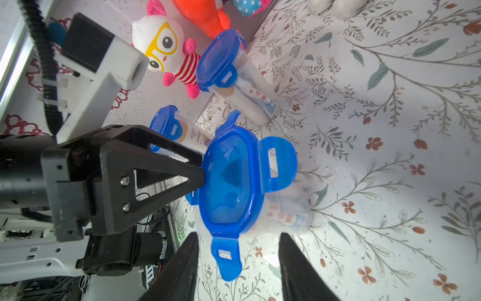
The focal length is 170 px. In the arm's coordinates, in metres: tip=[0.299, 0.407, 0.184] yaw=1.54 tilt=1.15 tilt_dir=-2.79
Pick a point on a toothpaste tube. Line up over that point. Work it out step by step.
Toothpaste tube: pixel (283, 216)
Where the gripper would land: (326, 250)
Offset right in the picture ≈ -0.012 m
Offset up in the picture ≈ 0.027 m
Picture right, in the arm's axes = (cos(yaw), sin(yaw)) = (cos(1.54), sin(1.54)) = (0.031, 1.000)
Picture up, in the arm's axes = (-sin(yaw), cos(yaw)) = (-1.000, 0.031)
Move = offset right · picture right + offset up · picture up = -0.012 · (0.031, 1.000) + 0.027 · (-1.000, 0.031) = (-0.027, -0.011) m
Target = tip + move = (0.299, 0.407) + (-0.027, -0.011) = (0.272, 0.396) m
Distance to move = √((-0.027)² + (-0.011)²) = 0.029 m
Lined up before moving (within 0.02 m)? 0.029 ≥ 0.02, so no
